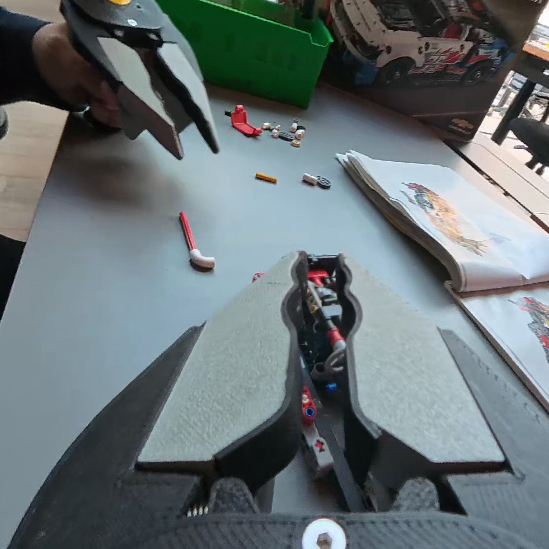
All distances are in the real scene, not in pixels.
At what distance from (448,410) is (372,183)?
0.39m

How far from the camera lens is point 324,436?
18.6 cm

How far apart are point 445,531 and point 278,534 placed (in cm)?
2.3

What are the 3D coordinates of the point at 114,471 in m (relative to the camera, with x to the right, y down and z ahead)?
(-0.026, 0.034, 0.065)

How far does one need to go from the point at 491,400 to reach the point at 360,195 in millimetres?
382

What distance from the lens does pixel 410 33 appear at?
0.66 metres

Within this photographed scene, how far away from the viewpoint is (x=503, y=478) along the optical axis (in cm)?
5.5

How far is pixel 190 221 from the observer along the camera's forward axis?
1.071ft

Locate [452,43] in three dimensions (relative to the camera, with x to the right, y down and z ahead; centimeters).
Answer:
(33.1, -41.9, 64.3)

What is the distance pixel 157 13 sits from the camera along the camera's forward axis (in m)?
0.35

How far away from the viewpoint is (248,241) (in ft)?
1.05

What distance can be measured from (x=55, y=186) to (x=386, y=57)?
0.65 meters

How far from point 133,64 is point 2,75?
5.37 inches

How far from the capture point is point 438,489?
0.186ft

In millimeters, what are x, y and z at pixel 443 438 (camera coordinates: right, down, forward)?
(32, 31, 63)

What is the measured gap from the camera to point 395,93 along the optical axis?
2.383 feet

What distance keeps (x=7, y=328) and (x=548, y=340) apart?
39.1 centimetres

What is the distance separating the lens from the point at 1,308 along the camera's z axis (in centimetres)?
36.3
